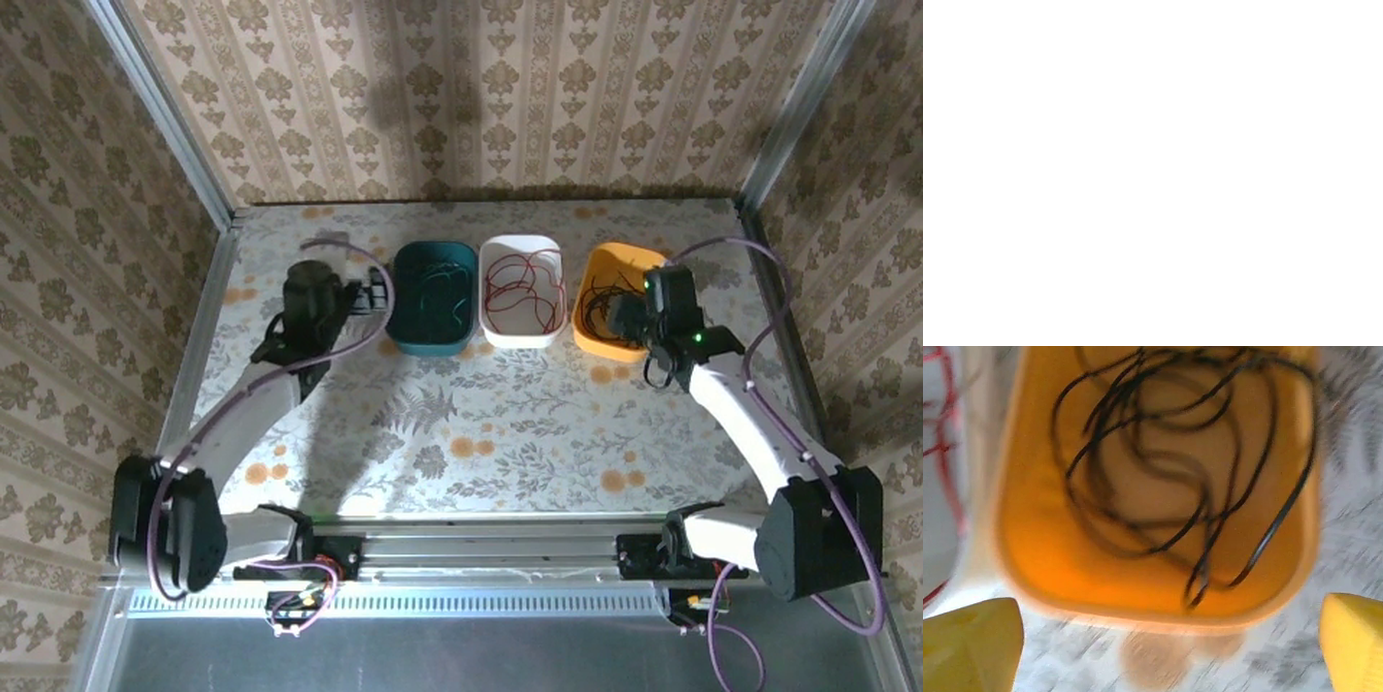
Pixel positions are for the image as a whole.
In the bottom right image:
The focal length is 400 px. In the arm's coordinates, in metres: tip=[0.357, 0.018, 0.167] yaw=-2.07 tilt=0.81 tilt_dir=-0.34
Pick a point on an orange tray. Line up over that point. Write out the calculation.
Orange tray: pixel (1040, 558)
Going straight down, the gripper lands at: (1204, 615)
Error right in the picture ≈ -0.091 m
Error up in the picture ≈ 0.030 m
Picture right, in the arm's axes = (cos(yaw), sin(yaw)) = (cos(-2.07), sin(-2.07)) = (-0.479, -0.878)
Picture up, in the arm's axes = (-sin(yaw), cos(yaw)) = (0.878, -0.479)
Move = error right × picture right + error up × picture up = -0.091 × (-0.479, -0.878) + 0.030 × (0.878, -0.479) = (0.070, 0.066) m
Goal = tip + move = (0.357, 0.018) + (0.070, 0.066) = (0.427, 0.084) m
Length of the move = √(0.070² + 0.066²) = 0.096 m
Already lined up (within 0.02 m)? 0.096 ≥ 0.02, so no
